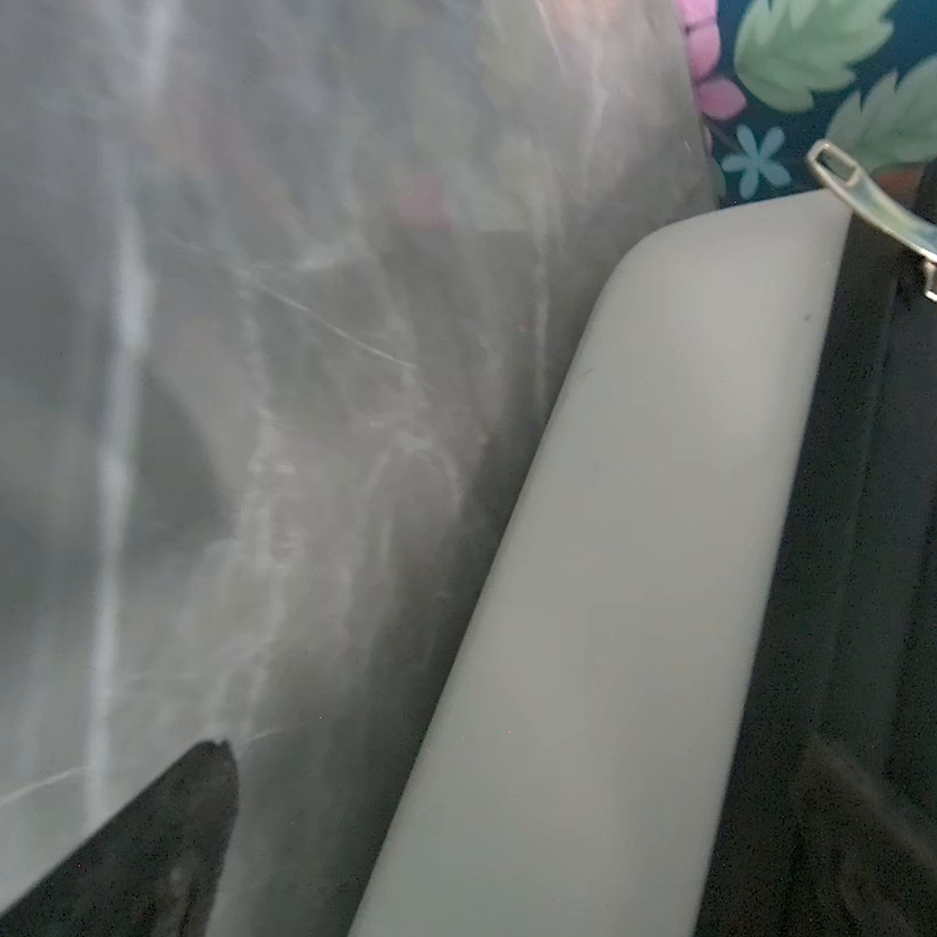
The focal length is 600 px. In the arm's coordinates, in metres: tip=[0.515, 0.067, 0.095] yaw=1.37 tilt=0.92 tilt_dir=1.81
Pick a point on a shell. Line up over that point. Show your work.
Shell: pixel (628, 541)
Spot straight below the gripper: (270, 636)
Error right in the picture ≈ 0.053 m
Error up in the picture ≈ 0.022 m
Picture right, in the arm's axes = (cos(yaw), sin(yaw)) = (cos(1.37), sin(1.37)) = (0.199, 0.980)
Picture up, in the arm's axes = (-sin(yaw), cos(yaw)) = (-0.980, 0.199)
Move = error right × picture right + error up × picture up = 0.053 × (0.199, 0.980) + 0.022 × (-0.980, 0.199) = (-0.011, 0.056) m
Target = tip + move = (0.515, 0.067) + (-0.011, 0.056) = (0.504, 0.123) m
Length of the move = √((-0.011)² + 0.056²) = 0.057 m
Lined up to begin with (within 0.02 m)? 0.057 ≥ 0.02, so no
